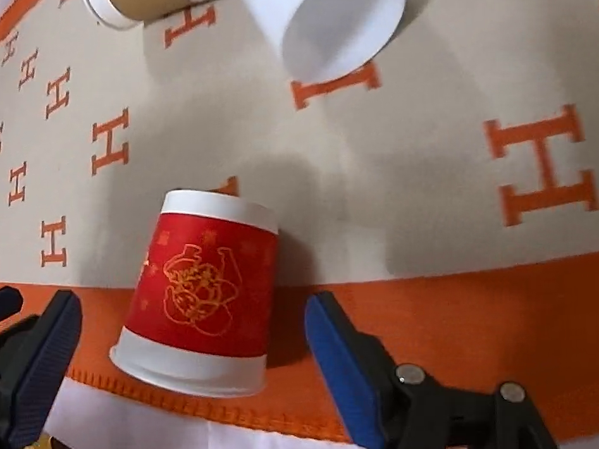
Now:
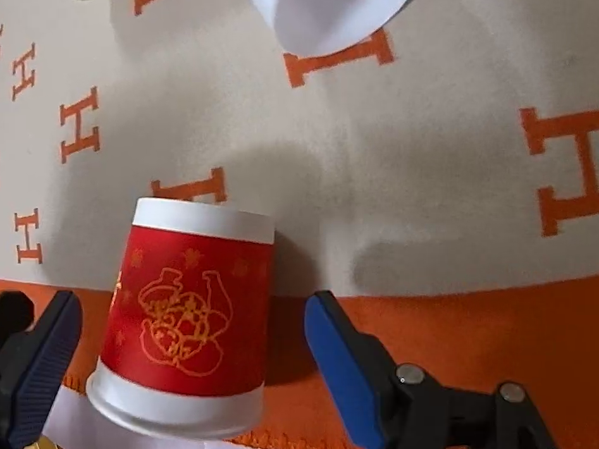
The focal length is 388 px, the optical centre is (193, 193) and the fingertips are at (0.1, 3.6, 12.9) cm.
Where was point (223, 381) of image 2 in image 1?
[231, 342]
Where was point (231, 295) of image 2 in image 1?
[241, 269]
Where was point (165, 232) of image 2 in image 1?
[188, 216]
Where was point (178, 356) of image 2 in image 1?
[194, 318]
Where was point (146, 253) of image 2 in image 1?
[171, 233]
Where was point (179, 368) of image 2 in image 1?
[195, 328]
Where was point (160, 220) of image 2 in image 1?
[185, 207]
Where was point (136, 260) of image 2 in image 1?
[163, 239]
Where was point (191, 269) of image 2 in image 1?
[209, 245]
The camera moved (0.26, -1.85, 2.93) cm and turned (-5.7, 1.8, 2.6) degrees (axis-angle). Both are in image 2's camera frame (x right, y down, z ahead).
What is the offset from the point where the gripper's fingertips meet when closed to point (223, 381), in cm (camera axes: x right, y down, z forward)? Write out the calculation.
In image 1: (231, 342)
Lens distortion: too large to triangulate
Depth: about 11.4 cm
Right of the camera: about 1.0 cm
Down from the camera: about 6.0 cm
Offset = (right, down, depth) - fingertips = (1.0, 6.0, 11.4) - (0.1, 3.6, 12.9) = (0.9, 2.4, -1.5) cm
Between the fingers? no
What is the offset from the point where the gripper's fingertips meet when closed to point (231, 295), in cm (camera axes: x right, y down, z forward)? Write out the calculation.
In image 1: (241, 269)
Lens distortion: small
Without the rotation = (241, 269) rotated by (5.7, -1.8, -2.6) degrees = (231, 227)
Shift in y = 227 - 295 = -68 px
Pixels from centre = 227 - 193 = 34 px
Depth = (focal length * move down - pixels from centre * move ahead) / shift = (388 * (-1.85) - 34 * 2.93) / (-68) = (-717.8 - 99.62) / (-68) = -817.42 / (-68) = 12.0 cm
Right of the camera = (x - centre x) * depth / focal length = (231 - 193) * 12.0 / 388 = 1.2 cm
Down from the camera = (y - centre y) * depth / focal length = (295 - 193) * 12.0 / 388 = 3.2 cm
Offset = (right, down, depth) - fingertips = (1.2, 3.2, 12.0) - (0.1, 3.6, 12.9) = (1.1, -0.4, -0.9) cm
Between the fingers? yes
